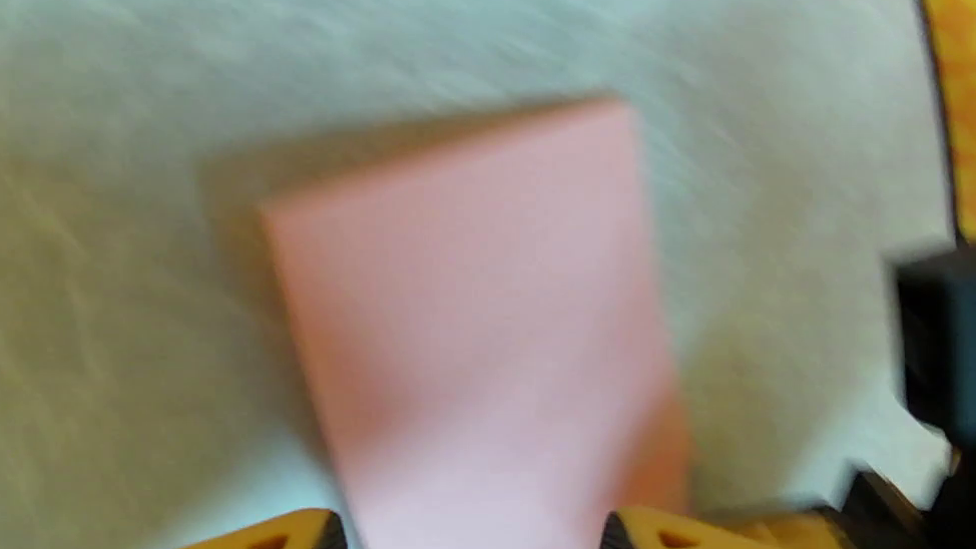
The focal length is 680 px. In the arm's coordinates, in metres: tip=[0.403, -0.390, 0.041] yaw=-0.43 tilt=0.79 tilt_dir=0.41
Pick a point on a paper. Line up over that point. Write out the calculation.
Paper: at (476, 309)
Where the gripper would land: (328, 456)
Offset right in the picture ≈ 0.033 m
Offset up in the picture ≈ 0.026 m
Picture right, in the arm's axes = (cos(yaw), sin(yaw)) = (cos(-0.43), sin(-0.43)) = (0.909, -0.417)
Picture up, in the arm's axes = (-sin(yaw), cos(yaw)) = (0.417, 0.909)
Move = offset right × picture right + offset up × picture up = 0.033 × (0.909, -0.417) + 0.026 × (0.417, 0.909) = (0.041, 0.010) m
New position = tip + move = (0.403, -0.390) + (0.041, 0.010) = (0.444, -0.380) m
Length of the move = √(0.041² + 0.010²) = 0.042 m
Lined up before moving (within 0.02 m)? 0.042 ≥ 0.02, so no
